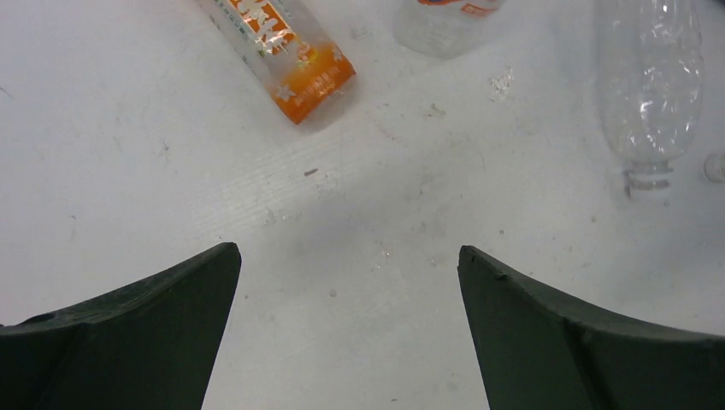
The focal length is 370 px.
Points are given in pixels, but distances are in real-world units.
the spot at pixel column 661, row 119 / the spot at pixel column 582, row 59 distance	10.0 cm.
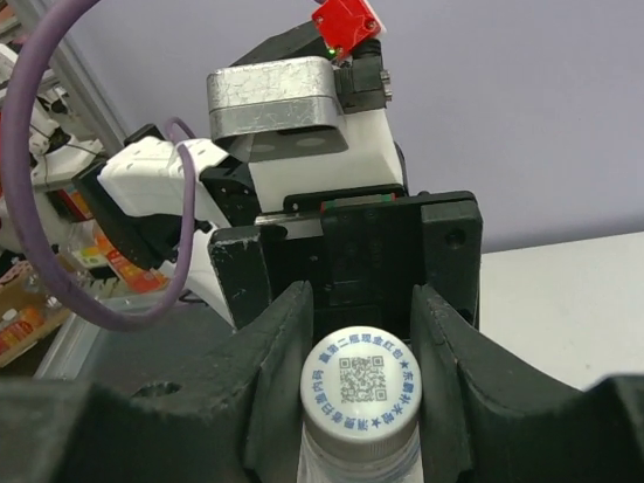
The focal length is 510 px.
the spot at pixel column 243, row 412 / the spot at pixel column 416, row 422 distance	5.8 cm.
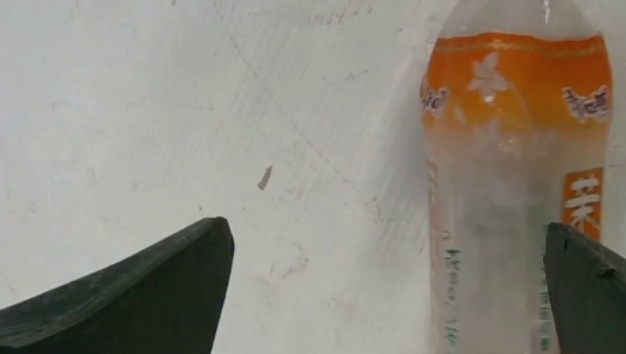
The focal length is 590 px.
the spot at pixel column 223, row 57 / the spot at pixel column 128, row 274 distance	17.4 cm.
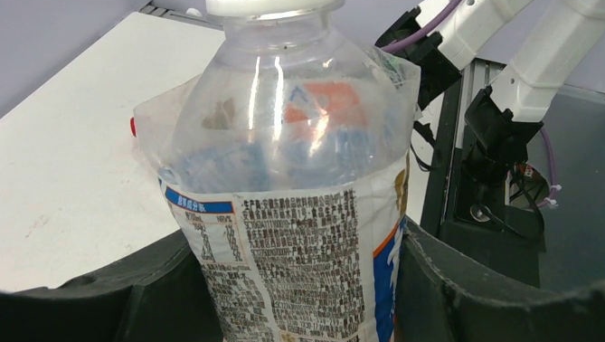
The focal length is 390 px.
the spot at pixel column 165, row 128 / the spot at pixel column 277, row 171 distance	2.8 cm.
